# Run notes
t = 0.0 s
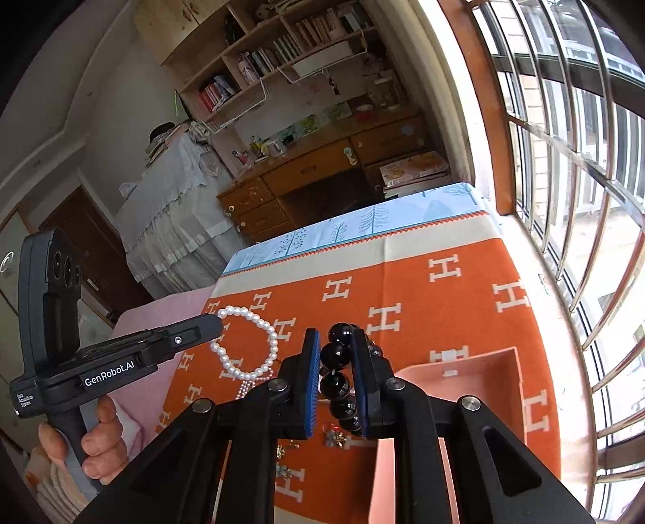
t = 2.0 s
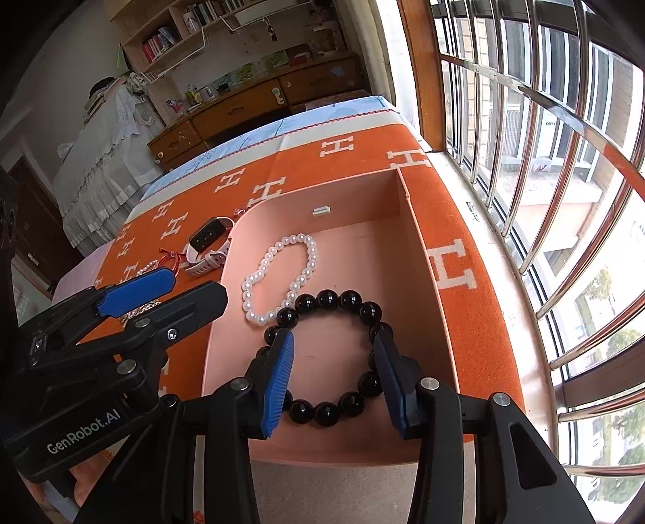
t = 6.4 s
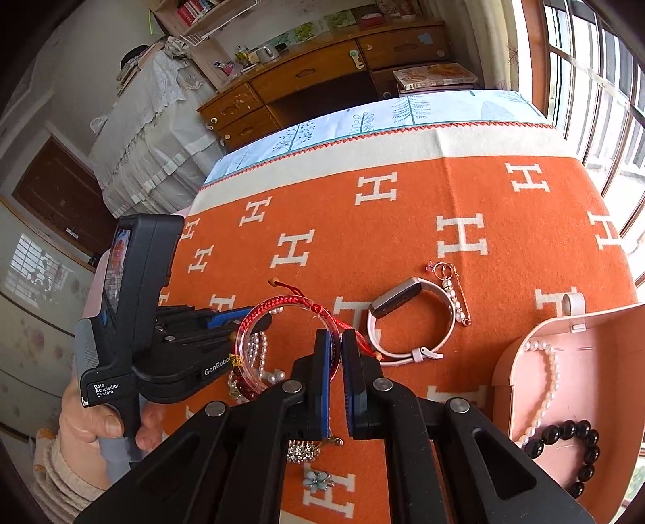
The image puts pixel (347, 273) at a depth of 22.6 cm.
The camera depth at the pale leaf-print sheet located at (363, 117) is 34.2 cm.
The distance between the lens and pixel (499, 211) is 18.8 cm.
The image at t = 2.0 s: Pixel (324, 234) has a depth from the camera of 20.9 cm.
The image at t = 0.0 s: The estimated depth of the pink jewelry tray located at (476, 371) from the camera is 20.6 cm.
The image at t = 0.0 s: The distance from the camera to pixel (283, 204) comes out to 129.5 cm.
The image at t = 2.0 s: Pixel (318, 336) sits 16.1 cm from the camera.
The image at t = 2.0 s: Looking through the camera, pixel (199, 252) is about 25.4 cm away.
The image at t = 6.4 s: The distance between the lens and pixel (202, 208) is 41.5 cm.
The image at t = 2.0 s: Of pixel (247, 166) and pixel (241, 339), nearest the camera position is pixel (241, 339).
